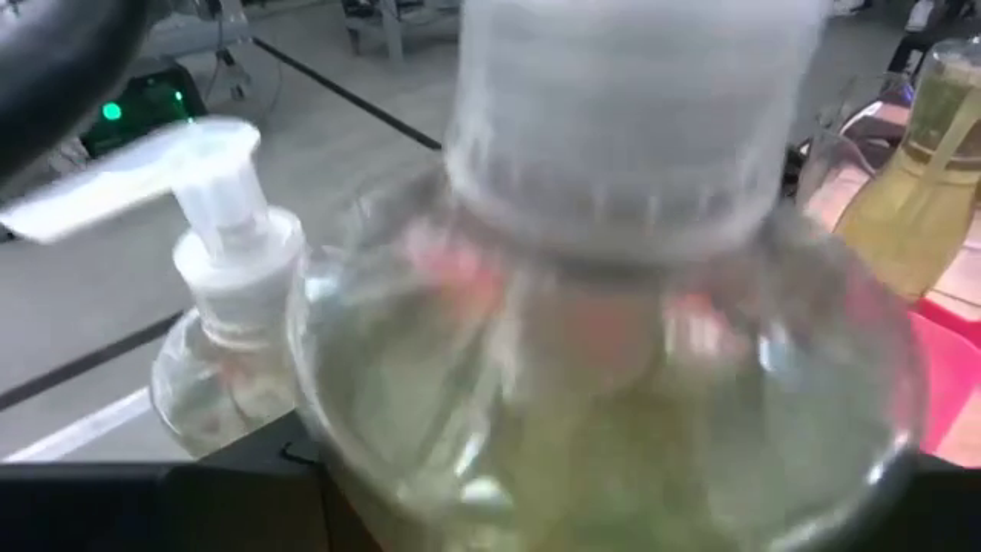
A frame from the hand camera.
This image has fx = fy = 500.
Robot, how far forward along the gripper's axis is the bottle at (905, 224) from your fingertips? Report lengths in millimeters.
204 mm.
